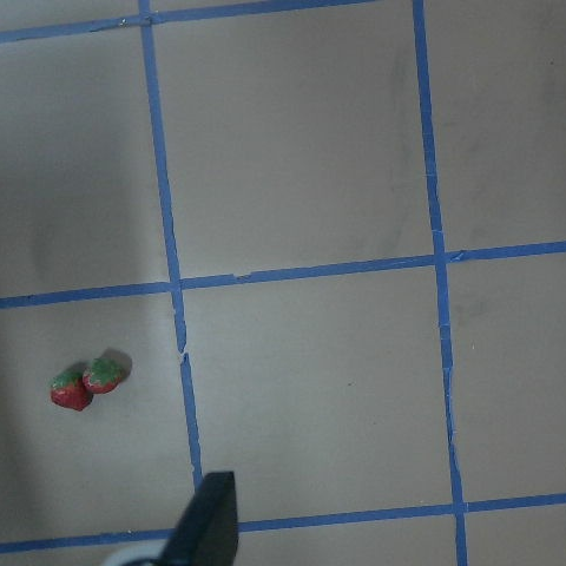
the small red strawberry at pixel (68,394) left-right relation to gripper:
Left.
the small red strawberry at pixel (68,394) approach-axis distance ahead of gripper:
12.5 inches.
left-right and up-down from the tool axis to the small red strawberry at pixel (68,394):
Left 10.7 inches / down 2.9 inches.
